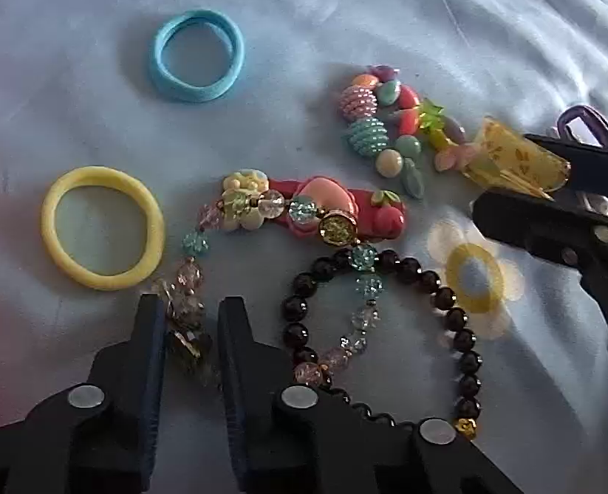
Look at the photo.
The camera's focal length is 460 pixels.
estimated 3D distance, the point at (250, 182) to the point at (241, 157): 14 mm
the point at (280, 275) distance from viewpoint: 135 mm
the point at (15, 82) depth: 134 mm
the point at (241, 157) depth estimate: 146 mm
camera depth of the point at (274, 184): 142 mm
